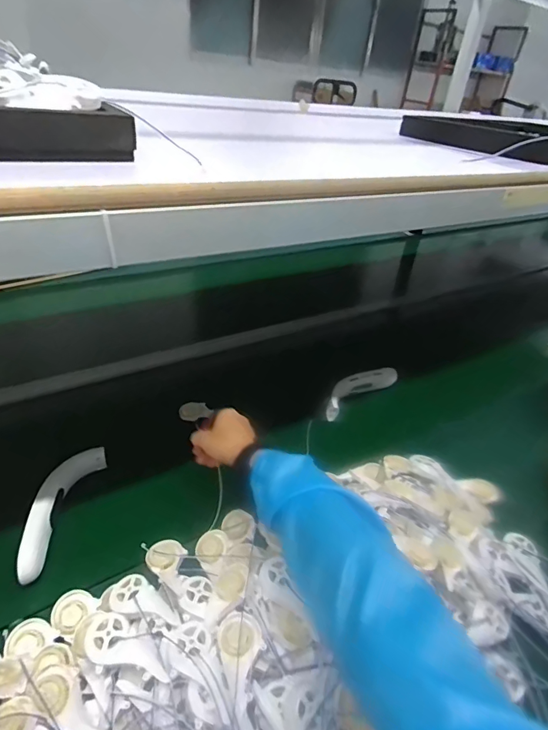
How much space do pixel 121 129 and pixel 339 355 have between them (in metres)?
1.924

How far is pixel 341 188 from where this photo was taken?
0.396 meters

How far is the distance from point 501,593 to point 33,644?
53.6cm

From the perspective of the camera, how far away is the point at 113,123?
1.133 ft

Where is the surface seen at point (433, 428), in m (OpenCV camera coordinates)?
(0.416, 0.166, 1.119)

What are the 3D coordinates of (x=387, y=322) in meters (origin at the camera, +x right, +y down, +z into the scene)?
(0.552, -0.205, 2.091)

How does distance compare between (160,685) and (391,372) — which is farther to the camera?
(391,372)

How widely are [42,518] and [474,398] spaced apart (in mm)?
953

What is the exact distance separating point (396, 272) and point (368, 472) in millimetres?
1331

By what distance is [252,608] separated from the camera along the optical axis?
0.470 m

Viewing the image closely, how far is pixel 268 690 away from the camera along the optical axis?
1.378 feet

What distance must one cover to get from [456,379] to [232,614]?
882mm

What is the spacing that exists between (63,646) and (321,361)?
194.0 centimetres

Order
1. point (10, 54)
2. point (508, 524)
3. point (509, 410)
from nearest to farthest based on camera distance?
1. point (10, 54)
2. point (508, 524)
3. point (509, 410)

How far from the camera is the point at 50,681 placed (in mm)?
406

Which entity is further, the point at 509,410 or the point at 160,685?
the point at 509,410

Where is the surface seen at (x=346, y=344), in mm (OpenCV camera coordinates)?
(366, -106, 2183)

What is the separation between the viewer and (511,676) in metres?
0.469

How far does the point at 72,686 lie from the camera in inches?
16.20

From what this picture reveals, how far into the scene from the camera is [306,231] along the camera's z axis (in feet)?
6.368

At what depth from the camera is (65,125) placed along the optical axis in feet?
1.105

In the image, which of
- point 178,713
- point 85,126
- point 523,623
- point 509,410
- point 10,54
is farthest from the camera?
point 509,410

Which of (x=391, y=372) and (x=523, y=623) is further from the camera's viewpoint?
(x=391, y=372)
